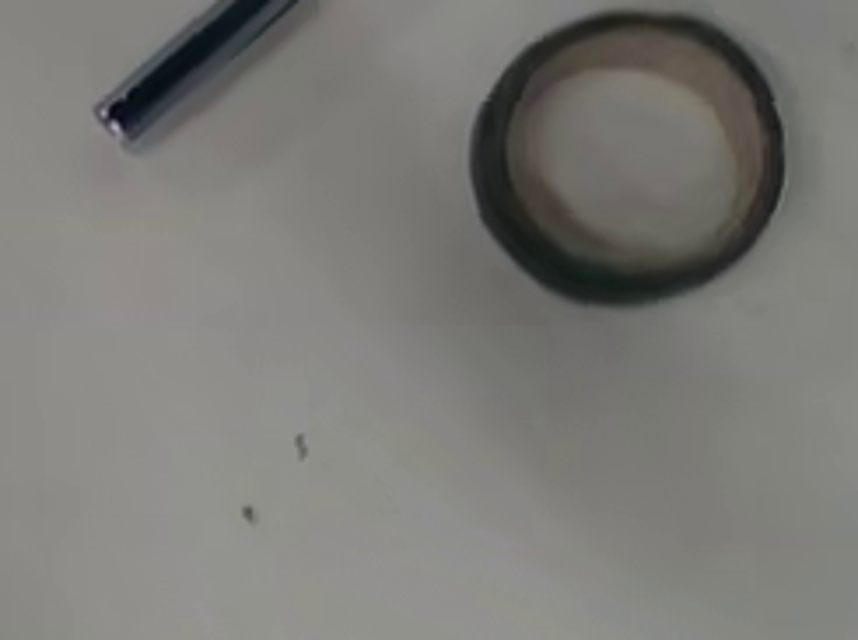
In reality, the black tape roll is 0.046 m wide.
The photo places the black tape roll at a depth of 0.202 m.
